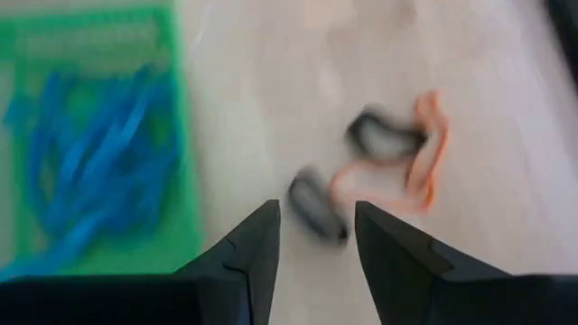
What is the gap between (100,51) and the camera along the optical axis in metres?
0.185

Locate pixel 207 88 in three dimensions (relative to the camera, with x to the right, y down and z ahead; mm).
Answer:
(-60, -54, 213)

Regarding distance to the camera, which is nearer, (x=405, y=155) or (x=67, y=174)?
(x=67, y=174)

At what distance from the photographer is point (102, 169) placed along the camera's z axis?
0.161 meters

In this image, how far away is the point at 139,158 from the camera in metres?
0.169

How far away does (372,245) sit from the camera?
3.48 inches

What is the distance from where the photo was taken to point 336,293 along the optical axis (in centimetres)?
19.4

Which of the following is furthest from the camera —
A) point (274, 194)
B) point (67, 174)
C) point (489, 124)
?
point (489, 124)

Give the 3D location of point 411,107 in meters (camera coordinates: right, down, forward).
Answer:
(0.092, -0.042, 0.222)

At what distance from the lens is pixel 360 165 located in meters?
0.211

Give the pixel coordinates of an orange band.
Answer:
[424, 153]

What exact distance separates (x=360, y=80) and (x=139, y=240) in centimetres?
19.1

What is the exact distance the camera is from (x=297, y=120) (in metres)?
0.214

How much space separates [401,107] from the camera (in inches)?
8.71

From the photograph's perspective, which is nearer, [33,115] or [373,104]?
[33,115]

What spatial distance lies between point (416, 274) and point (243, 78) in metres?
0.185

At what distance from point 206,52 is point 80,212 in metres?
0.135

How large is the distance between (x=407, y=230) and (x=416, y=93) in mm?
172
